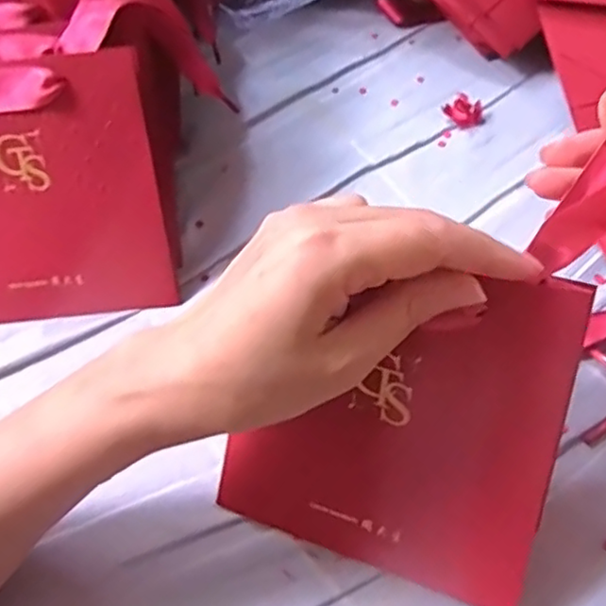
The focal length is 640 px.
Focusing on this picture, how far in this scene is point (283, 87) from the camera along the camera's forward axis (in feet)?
1.534

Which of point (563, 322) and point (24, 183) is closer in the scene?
point (563, 322)

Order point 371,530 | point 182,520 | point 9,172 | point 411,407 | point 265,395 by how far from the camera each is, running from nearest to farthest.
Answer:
point 265,395, point 411,407, point 371,530, point 182,520, point 9,172

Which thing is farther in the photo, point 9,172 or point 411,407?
point 9,172

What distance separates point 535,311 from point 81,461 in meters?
0.168

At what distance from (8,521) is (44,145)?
0.196 metres

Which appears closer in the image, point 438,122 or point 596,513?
point 596,513

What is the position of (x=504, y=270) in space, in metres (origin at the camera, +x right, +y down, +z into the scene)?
(0.071, -0.011, 0.218)

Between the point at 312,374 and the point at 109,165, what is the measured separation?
20.0 cm

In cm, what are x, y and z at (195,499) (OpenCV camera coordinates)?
(-5.0, 9.3, 31.3)

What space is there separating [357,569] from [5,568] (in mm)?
143

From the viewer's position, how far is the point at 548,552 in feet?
0.916

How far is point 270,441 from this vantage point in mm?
285

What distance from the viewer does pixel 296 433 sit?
0.276m

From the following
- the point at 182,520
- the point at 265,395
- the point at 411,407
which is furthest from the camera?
the point at 182,520

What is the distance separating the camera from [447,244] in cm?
20.4

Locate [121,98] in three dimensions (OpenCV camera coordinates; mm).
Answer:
(-93, -106, 334)

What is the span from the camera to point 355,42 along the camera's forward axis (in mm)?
490

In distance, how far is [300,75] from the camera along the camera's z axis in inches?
18.60

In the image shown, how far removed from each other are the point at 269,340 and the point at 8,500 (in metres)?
0.113

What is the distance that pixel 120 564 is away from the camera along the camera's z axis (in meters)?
0.300

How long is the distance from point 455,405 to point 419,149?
22.7 centimetres

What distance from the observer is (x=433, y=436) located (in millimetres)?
252
